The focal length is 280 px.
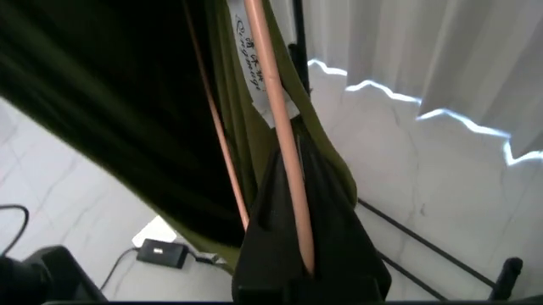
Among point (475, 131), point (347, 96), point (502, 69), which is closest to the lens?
point (502, 69)

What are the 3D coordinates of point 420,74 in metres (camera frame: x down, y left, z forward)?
(-0.373, -0.715, 1.293)

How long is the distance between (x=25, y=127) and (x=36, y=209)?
808 mm

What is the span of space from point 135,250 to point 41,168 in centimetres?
93.4

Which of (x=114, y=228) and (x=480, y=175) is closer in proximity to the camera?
(x=480, y=175)

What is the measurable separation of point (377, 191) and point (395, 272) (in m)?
0.335

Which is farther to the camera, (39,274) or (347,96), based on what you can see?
(347,96)

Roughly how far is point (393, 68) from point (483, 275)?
3.204 ft

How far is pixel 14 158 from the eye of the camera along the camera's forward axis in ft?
5.654

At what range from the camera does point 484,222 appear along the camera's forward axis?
1.032 metres

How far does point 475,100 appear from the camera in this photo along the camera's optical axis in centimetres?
119.5

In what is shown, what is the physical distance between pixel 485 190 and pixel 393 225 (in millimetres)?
410

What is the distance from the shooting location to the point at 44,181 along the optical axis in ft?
5.120

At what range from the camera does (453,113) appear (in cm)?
131.3

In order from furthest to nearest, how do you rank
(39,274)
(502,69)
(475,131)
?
1. (475,131)
2. (502,69)
3. (39,274)

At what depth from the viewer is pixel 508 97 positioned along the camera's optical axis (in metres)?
1.082

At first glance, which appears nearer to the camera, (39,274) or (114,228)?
(39,274)

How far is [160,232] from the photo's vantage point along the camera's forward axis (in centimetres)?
126.0

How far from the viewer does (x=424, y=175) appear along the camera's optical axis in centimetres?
118.6

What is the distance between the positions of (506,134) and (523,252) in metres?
0.516

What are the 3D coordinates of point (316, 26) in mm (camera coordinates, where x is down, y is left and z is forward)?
(-709, -260, 1537)

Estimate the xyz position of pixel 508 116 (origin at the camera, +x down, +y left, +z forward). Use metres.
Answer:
(-0.151, -1.005, 1.139)

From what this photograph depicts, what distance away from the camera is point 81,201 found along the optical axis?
56.52 inches
